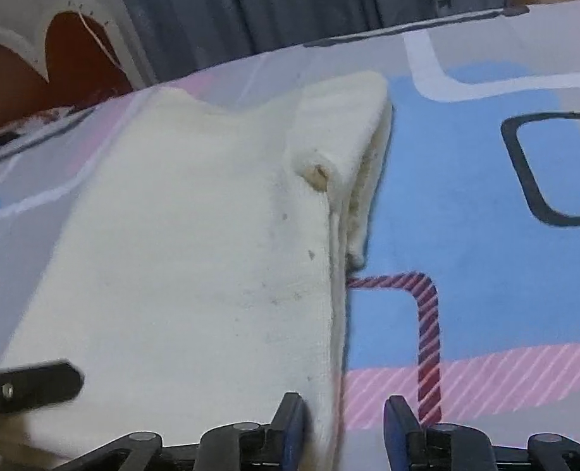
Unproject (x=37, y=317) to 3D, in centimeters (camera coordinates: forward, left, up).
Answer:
(19.7, 12.0, -3.4)

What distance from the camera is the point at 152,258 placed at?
20.7 cm

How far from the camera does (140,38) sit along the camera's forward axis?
139.0 cm

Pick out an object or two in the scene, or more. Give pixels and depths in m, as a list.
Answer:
- patterned bed sheet (568,260): 0.175 m
- heart-shaped headboard (30,70): 1.532 m
- small cream knit garment (195,248): 0.204 m

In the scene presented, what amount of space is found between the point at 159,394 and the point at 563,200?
0.660 feet

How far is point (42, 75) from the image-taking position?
1.536 metres

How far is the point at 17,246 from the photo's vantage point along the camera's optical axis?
0.378 meters

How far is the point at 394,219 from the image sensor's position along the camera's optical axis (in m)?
0.232

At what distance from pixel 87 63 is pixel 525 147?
5.288 ft

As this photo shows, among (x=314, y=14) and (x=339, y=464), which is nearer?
(x=339, y=464)

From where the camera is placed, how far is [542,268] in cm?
17.7

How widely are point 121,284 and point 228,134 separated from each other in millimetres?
112

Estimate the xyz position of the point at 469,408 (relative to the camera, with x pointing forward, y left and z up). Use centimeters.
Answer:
(14.4, -6.1, -5.8)

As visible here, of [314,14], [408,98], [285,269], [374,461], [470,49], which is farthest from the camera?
[314,14]

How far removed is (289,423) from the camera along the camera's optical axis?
109 millimetres

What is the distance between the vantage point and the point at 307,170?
19.8cm

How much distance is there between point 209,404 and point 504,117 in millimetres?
243

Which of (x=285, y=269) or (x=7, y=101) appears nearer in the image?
(x=285, y=269)
